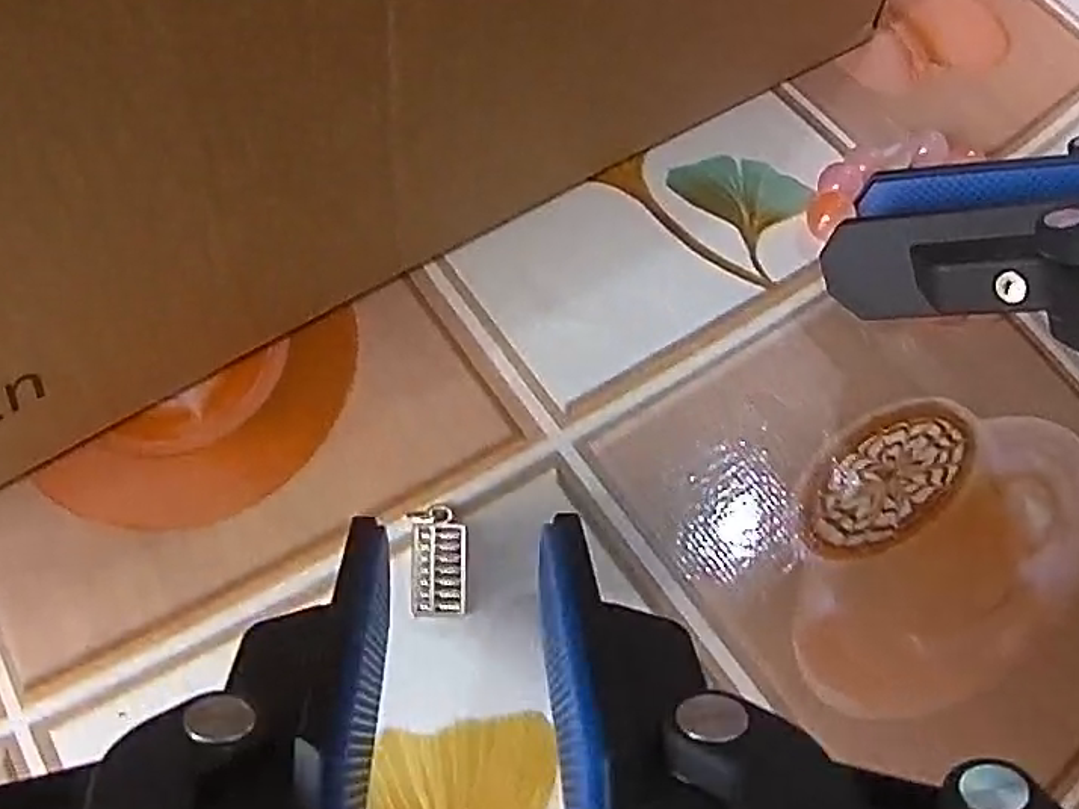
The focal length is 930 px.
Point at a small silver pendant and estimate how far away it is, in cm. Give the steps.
Position in the image: (442, 563)
Endpoints: (439, 507), (439, 617)
Size in the image = 617 - 507 = 110 px
Real size ≈ 1.7 cm
Depth = focal length · real size / size in the image = 930 · 1.7 / 110 = 14.4 cm
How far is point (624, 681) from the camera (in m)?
0.09
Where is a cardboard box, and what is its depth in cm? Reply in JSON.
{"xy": [159, 38], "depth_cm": 10.0}
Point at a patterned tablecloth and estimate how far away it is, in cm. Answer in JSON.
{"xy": [990, 340], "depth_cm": 16.3}
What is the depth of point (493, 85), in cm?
14.4
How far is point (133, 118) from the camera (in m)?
0.11
